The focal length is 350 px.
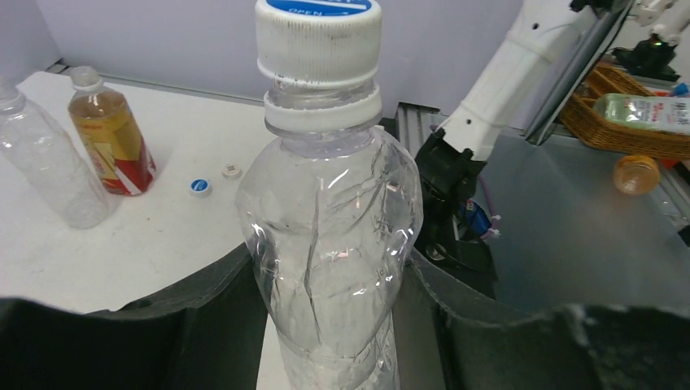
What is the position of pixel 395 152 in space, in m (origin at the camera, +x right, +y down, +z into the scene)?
(0.015, -0.014, 0.103)

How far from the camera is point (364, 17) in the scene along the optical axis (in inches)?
2.92

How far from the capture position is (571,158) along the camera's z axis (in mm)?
739

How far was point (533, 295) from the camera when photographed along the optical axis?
49.9 centimetres

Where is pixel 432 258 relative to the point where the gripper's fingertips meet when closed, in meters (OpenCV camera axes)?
(0.135, 0.069, 0.362)

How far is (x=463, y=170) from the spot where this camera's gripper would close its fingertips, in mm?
338

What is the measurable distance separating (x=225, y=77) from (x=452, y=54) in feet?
1.545

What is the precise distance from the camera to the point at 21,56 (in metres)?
0.662

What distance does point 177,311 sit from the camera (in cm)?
6.6

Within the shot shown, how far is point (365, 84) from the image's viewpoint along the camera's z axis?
0.281ft

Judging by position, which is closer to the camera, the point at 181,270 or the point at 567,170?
the point at 181,270

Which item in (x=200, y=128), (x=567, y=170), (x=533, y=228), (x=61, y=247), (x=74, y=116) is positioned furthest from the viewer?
(x=567, y=170)

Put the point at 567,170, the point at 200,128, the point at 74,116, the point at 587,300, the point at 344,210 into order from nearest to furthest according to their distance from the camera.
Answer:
the point at 344,210, the point at 74,116, the point at 587,300, the point at 200,128, the point at 567,170

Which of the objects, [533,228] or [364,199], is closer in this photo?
[364,199]

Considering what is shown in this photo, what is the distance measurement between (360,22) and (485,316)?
0.064 meters

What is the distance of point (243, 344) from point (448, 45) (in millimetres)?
697

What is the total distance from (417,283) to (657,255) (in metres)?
0.712

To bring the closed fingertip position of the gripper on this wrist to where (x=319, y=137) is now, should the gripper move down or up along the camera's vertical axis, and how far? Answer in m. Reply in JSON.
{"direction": "up", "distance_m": 0.032}

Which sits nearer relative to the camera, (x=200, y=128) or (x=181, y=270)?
(x=181, y=270)

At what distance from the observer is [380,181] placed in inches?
3.79

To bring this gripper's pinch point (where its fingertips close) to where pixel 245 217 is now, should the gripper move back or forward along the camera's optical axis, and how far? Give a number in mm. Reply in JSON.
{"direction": "back", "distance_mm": 41}

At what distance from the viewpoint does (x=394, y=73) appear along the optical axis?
2.364ft

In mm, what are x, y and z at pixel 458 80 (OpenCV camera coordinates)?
(237, -245, 720)

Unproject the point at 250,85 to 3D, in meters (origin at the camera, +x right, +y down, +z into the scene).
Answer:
(-0.201, -0.246, 0.761)

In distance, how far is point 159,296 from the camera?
8.3 centimetres

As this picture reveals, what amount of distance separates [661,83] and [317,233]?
1.438 meters

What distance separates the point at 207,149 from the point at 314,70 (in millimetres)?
580
